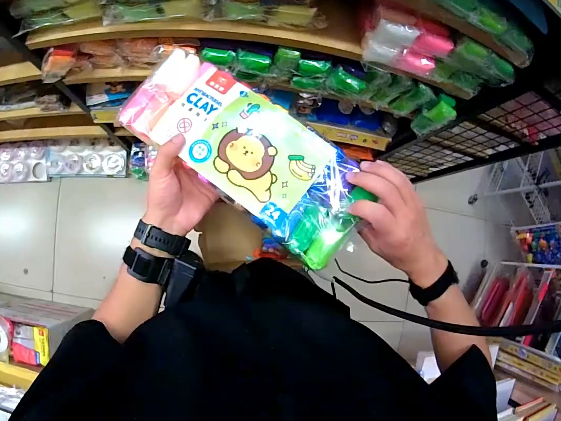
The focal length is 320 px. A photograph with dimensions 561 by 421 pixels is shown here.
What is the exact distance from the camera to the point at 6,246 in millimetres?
1224

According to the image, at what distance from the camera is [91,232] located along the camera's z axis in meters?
1.328

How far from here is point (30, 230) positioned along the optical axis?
1267 mm

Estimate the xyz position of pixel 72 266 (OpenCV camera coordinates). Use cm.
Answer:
(-99.6, 26.1, 129.7)

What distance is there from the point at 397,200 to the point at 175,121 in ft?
0.860

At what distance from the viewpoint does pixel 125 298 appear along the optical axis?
0.345 m

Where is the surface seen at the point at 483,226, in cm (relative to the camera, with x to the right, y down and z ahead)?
(156.5, 6.5, 207.5)

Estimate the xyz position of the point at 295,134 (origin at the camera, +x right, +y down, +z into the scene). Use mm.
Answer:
(19, -85, 354)

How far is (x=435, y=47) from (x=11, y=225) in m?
1.888

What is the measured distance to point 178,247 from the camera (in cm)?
37.4

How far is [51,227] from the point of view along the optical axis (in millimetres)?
1306

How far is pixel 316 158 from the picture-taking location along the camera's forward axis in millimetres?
350

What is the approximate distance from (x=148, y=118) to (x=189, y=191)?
0.106 meters

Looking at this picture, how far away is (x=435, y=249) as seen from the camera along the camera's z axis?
1.183 ft

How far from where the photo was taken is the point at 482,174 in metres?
2.012
